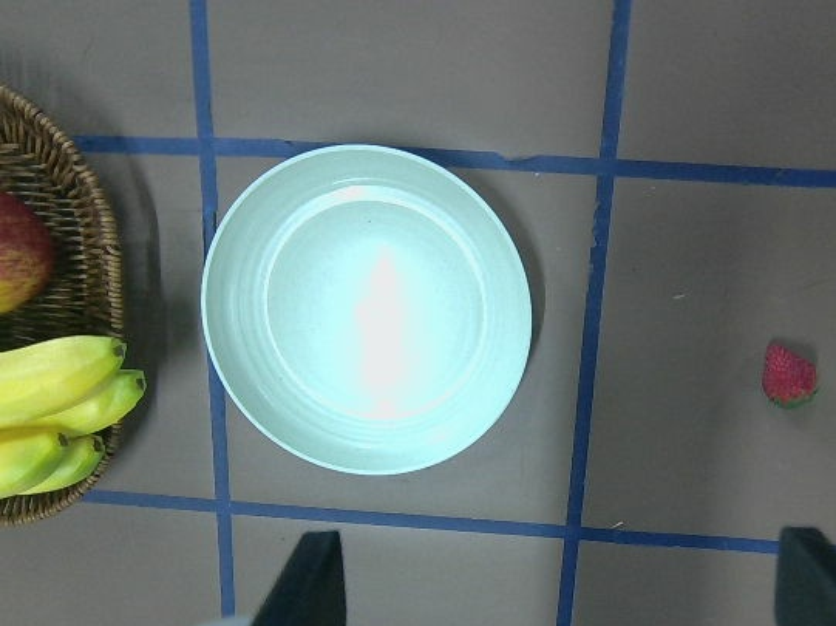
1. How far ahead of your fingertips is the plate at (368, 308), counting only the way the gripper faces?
Approximately 29.1 centimetres
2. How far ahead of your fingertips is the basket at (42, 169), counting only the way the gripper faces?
Approximately 29.2 centimetres
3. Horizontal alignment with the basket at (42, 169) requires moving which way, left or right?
Left
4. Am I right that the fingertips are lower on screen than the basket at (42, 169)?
Yes
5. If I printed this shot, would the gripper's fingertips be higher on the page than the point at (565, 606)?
Yes
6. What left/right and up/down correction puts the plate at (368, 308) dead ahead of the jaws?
10.3 centimetres left, 1.6 centimetres up
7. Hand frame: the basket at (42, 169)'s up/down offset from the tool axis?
9.9 centimetres up
